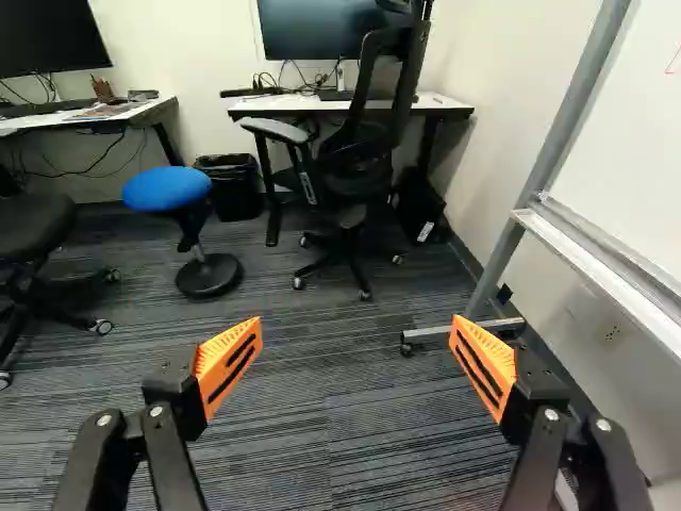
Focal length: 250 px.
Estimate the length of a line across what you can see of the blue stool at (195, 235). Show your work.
Physical span ≈ 60.0 cm
Opposite edges: (153, 168), (228, 288)
Span in the image = √((228 − 153)² + (288 − 168)²) = 142 px
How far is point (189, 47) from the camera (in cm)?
135.8
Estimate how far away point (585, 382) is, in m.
0.851
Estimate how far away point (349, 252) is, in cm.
146.2
